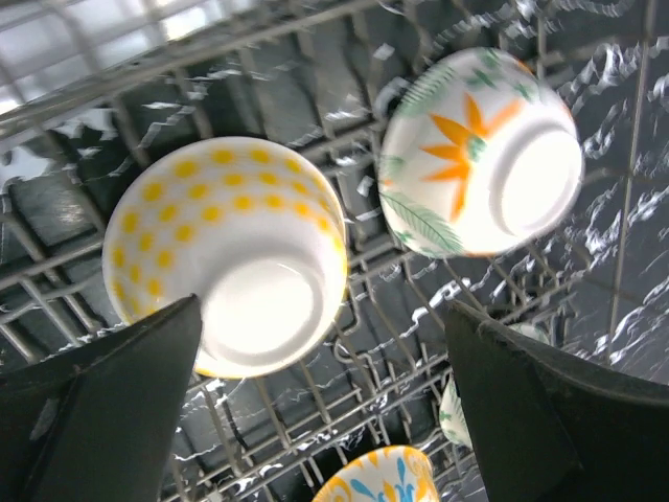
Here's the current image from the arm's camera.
To keep a napkin apart from the orange-leafed bowl seen at [481, 157], which side of the photo, right or left, should it be placed on?
[A] right
[B] left
[B] left
If the robot was trying to centre the yellow-dotted bowl seen at [225, 256], did its aim overshoot to the left?
[A] yes
[B] no
[B] no
If the yellow-dotted bowl seen at [225, 256] were pushed directly away from the centre of the photo, which way would it move in the image, right or left?
[A] right
[B] left
[B] left
